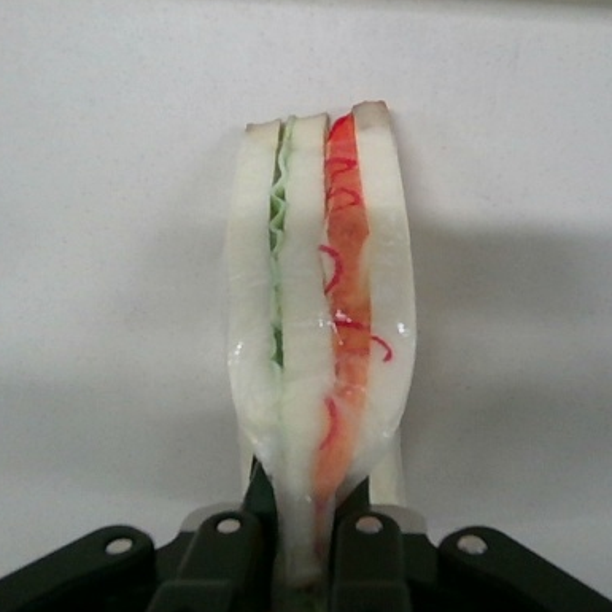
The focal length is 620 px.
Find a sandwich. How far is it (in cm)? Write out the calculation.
Pixel: (323, 352)
Edges: (227, 345), (415, 343)
Apparent size = √((415 - 227)² + (345 - 343)²) = 188 px
Physical size ≈ 4.5 cm
Distance from the camera = focal length × physical size / apparent size = 620 × 4.5 / 188 = 14.8 cm
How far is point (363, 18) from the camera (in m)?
0.20
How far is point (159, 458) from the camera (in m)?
0.24
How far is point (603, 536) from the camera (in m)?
0.24
